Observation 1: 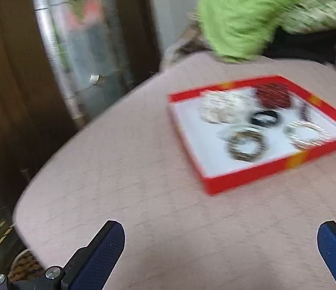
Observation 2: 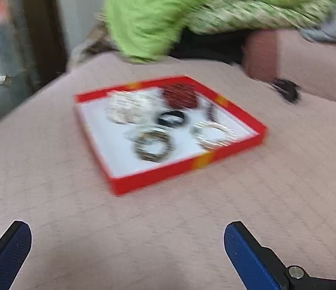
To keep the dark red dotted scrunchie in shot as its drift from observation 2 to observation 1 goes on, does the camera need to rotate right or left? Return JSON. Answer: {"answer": "right"}
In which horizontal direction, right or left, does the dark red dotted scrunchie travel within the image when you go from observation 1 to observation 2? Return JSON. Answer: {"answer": "left"}
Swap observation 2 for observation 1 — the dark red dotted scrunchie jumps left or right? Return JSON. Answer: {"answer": "right"}
